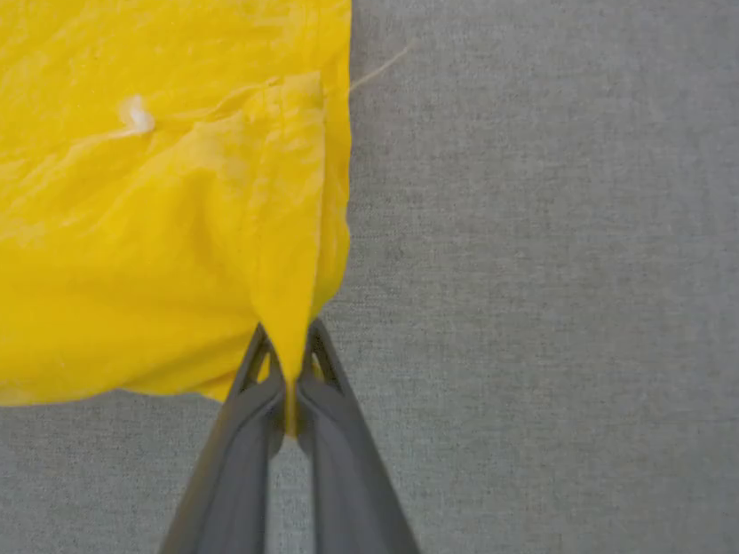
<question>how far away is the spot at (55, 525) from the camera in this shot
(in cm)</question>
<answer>The camera sees the spot at (55, 525) at a depth of 14 centimetres.</answer>
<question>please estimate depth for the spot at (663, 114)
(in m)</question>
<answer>The distance between the lens and the spot at (663, 114) is 0.18 metres.</answer>
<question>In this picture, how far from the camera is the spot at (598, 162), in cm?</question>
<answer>The distance from the camera to the spot at (598, 162) is 17 centimetres.</answer>
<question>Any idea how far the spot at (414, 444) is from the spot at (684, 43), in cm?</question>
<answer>distance from the spot at (414, 444) to the spot at (684, 43) is roughly 19 centimetres</answer>
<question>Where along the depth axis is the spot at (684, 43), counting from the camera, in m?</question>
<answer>The z-distance from the camera to the spot at (684, 43) is 0.19 metres.</answer>
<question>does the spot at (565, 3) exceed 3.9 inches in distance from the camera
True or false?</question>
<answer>True.</answer>
